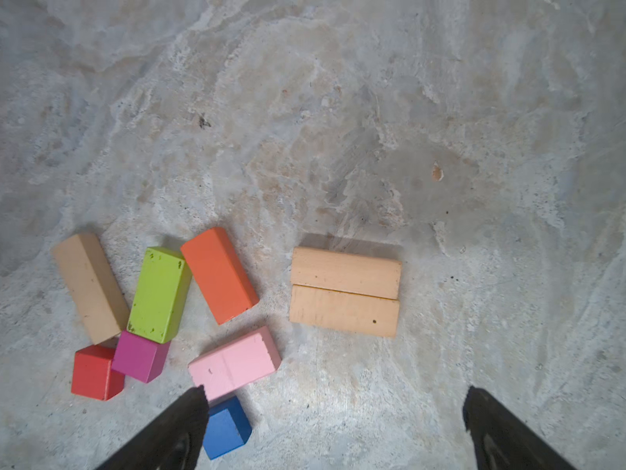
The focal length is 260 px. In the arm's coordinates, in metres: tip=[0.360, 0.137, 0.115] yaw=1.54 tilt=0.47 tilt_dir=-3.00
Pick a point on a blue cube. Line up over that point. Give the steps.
Blue cube: at (228, 426)
Going straight down, the gripper lands at: (342, 330)
Gap right in the image ≈ -0.083 m
Gap up in the image ≈ -0.067 m
Image right, in the arm's axes = (cos(yaw), sin(yaw)) = (cos(1.54), sin(1.54)) = (0.031, 1.000)
Image up, in the arm's axes = (-sin(yaw), cos(yaw)) = (-1.000, 0.031)
Move = gap right * image right + gap up * image up = -0.083 * (0.031, 1.000) + (-0.067) * (-1.000, 0.031) = (0.064, -0.085) m
New position = tip + move = (0.360, 0.137) + (0.064, -0.085) = (0.424, 0.052) m
Length of the move = sqrt(0.064^2 + (-0.085)^2) = 0.106 m
Lined up before the move (within 0.02 m)? 0.106 >= 0.02, so no
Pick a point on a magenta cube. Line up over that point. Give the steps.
Magenta cube: at (140, 355)
Going straight down, the gripper lands at: (342, 330)
Gap right in the image ≈ -0.149 m
Gap up in the image ≈ -0.018 m
Image right, in the arm's axes = (cos(yaw), sin(yaw)) = (cos(1.54), sin(1.54)) = (0.031, 1.000)
Image up, in the arm's axes = (-sin(yaw), cos(yaw)) = (-1.000, 0.031)
Move = gap right * image right + gap up * image up = -0.149 * (0.031, 1.000) + (-0.018) * (-1.000, 0.031) = (0.013, -0.150) m
New position = tip + move = (0.360, 0.137) + (0.013, -0.150) = (0.373, -0.013) m
Length of the move = sqrt(0.013^2 + (-0.150)^2) = 0.151 m
Lined up before the move (within 0.02 m)? 0.151 >= 0.02, so no
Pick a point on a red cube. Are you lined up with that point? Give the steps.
Red cube: at (98, 382)
Going straight down, the gripper lands at: (342, 330)
Gap right in the image ≈ -0.184 m
Gap up in the image ≈ -0.039 m
Image right, in the arm's axes = (cos(yaw), sin(yaw)) = (cos(1.54), sin(1.54)) = (0.031, 1.000)
Image up, in the arm's axes = (-sin(yaw), cos(yaw)) = (-1.000, 0.031)
Move = gap right * image right + gap up * image up = -0.184 * (0.031, 1.000) + (-0.039) * (-1.000, 0.031) = (0.033, -0.185) m
New position = tip + move = (0.360, 0.137) + (0.033, -0.185) = (0.393, -0.048) m
Length of the move = sqrt(0.033^2 + (-0.185)^2) = 0.188 m
Lined up (within 0.02 m)? 0.188 >= 0.02, so no
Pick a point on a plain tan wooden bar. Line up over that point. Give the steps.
Plain tan wooden bar: at (77, 253)
Going straight down, the gripper lands at: (342, 330)
Gap right in the image ≈ -0.196 m
Gap up in the image ≈ 0.052 m
Image right, in the arm's axes = (cos(yaw), sin(yaw)) = (cos(1.54), sin(1.54)) = (0.031, 1.000)
Image up, in the arm's axes = (-sin(yaw), cos(yaw)) = (-1.000, 0.031)
Move = gap right * image right + gap up * image up = -0.196 * (0.031, 1.000) + 0.052 * (-1.000, 0.031) = (-0.058, -0.194) m
New position = tip + move = (0.360, 0.137) + (-0.058, -0.194) = (0.302, -0.057) m
Length of the move = sqrt((-0.058)^2 + (-0.194)^2) = 0.202 m
Lined up before the move (within 0.02 m)? 0.202 >= 0.02, so no
